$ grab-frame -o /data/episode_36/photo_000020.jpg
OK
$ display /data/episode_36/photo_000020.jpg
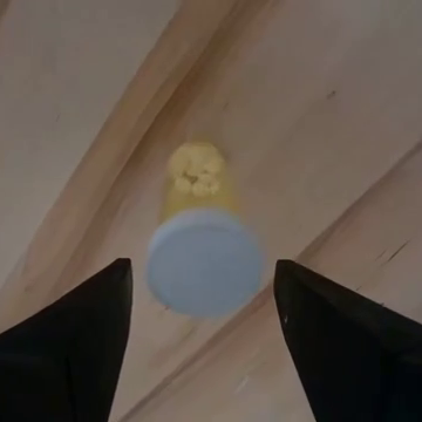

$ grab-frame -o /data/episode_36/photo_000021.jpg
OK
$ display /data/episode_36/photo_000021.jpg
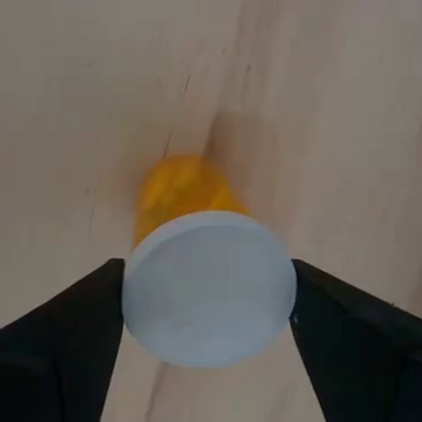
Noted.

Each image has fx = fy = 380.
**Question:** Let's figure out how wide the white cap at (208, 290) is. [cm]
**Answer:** 4

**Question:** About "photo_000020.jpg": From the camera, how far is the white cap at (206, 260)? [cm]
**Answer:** 8

